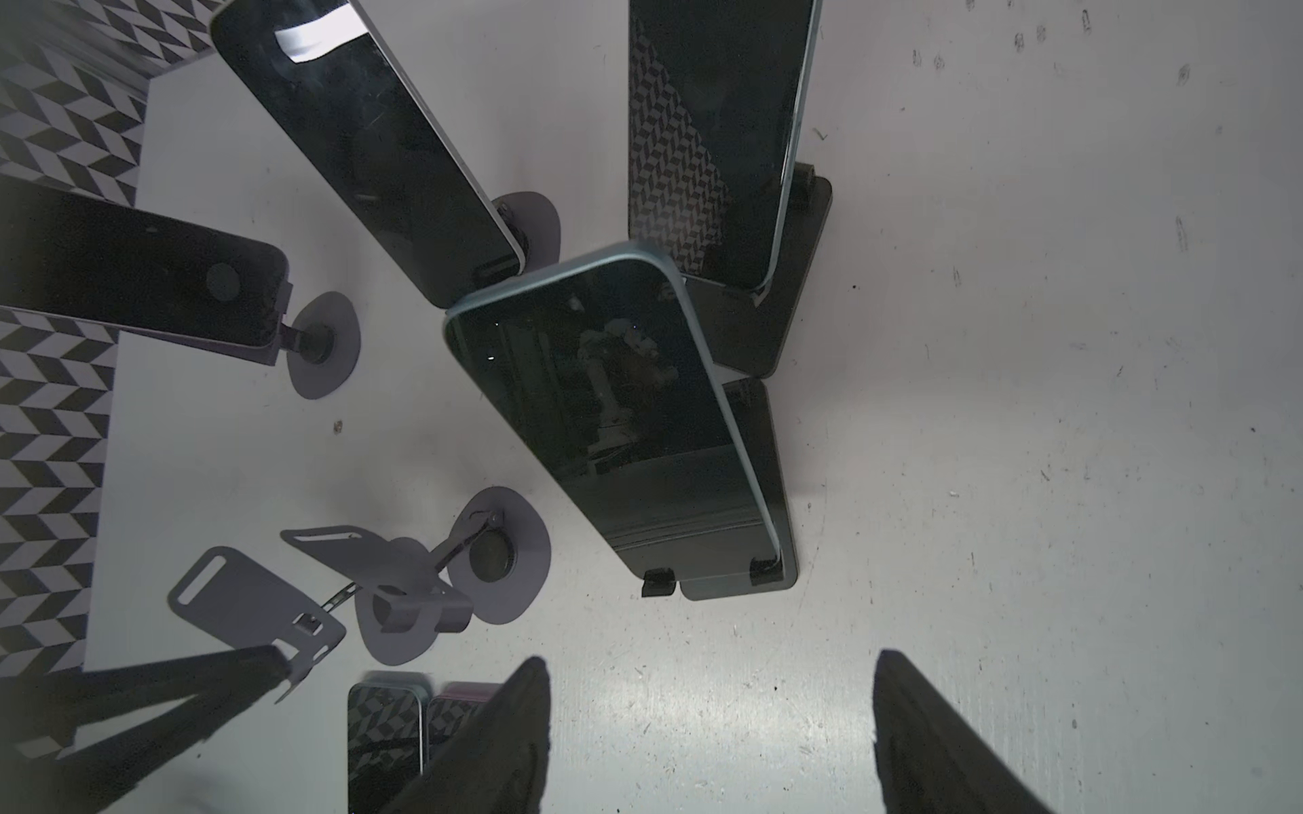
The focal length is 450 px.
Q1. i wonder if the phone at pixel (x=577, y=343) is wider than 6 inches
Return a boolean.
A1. False

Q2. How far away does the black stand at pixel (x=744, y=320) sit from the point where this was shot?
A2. Somewhere near 10.8 inches.

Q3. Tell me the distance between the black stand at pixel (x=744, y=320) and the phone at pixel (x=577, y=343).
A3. 6.4 inches or so.

